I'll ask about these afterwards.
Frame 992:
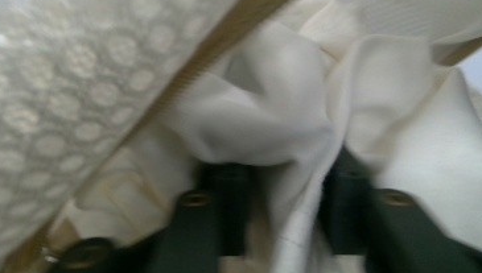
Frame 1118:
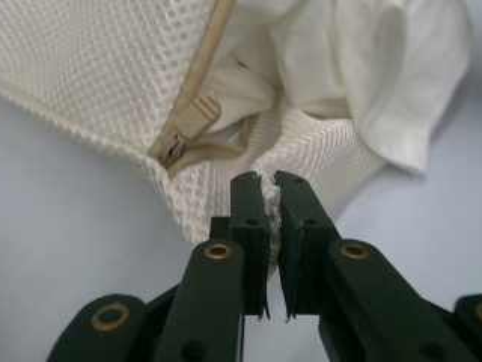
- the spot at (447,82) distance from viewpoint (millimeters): 168
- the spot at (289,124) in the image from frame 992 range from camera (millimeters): 84
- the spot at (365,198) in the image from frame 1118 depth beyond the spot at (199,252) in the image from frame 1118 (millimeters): 105
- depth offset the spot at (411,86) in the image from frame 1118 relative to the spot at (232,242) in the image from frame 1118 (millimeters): 93
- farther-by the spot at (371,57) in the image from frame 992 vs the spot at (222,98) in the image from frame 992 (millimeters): 51
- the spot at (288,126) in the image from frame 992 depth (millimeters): 84
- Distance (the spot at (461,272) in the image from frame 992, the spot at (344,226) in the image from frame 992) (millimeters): 29
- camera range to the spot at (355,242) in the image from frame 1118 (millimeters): 72
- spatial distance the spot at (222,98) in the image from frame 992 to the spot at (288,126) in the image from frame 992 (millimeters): 21
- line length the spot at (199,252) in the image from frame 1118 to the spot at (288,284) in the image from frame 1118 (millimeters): 26
